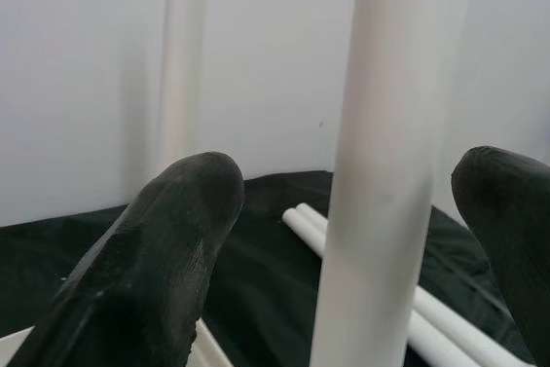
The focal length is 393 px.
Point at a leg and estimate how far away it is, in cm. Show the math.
Location: (388, 158)
Endpoints: (339, 140), (440, 153)
Apparent span = sqrt((440 - 339)**2 + (153 - 140)**2) = 102 px
Actual span ~ 2.6 cm
Depth = focal length * actual span / apparent span = 393 * 2.6 / 102 = 10.0 cm
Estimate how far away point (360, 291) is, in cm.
10.3
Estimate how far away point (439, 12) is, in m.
0.089
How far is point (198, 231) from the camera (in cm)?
7.2
